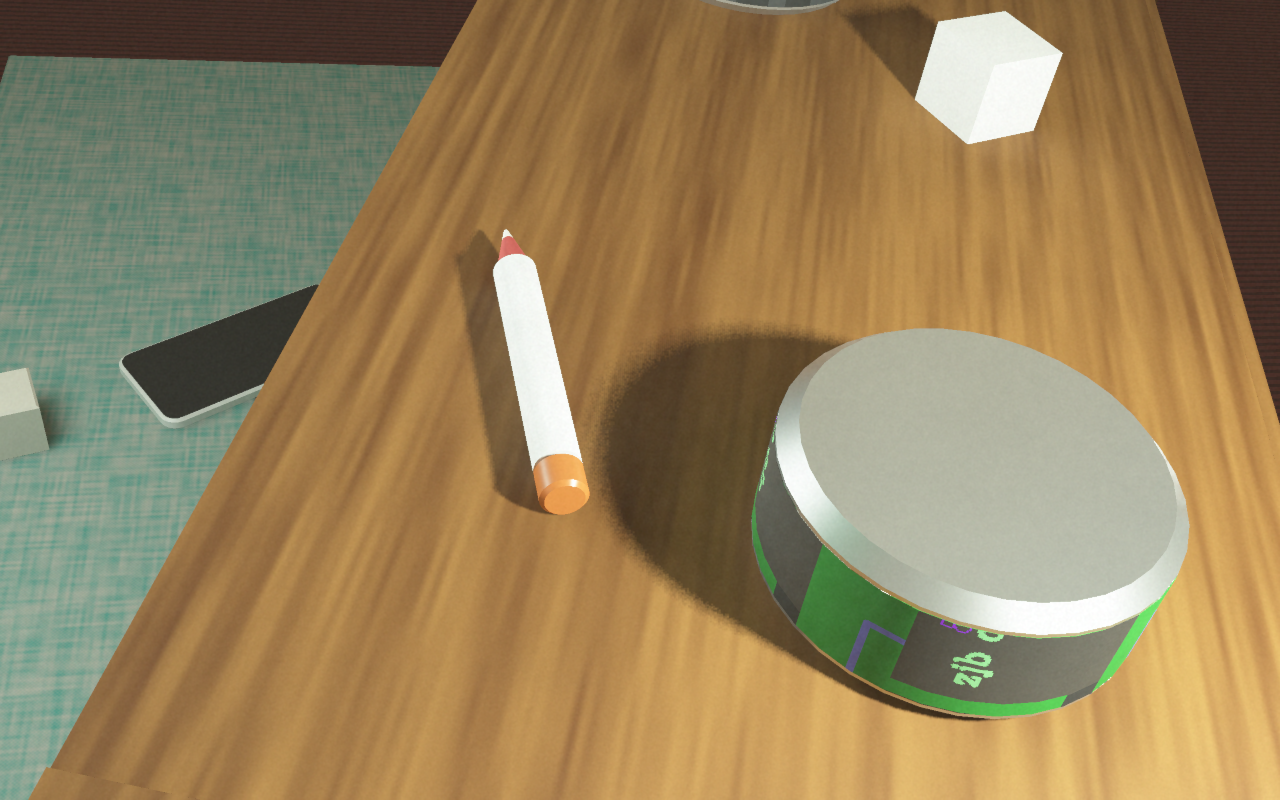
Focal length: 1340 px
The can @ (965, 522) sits 10.1 in from the camera.
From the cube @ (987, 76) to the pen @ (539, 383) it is 7.7 in.
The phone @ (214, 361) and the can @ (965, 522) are 27.6 in apart.
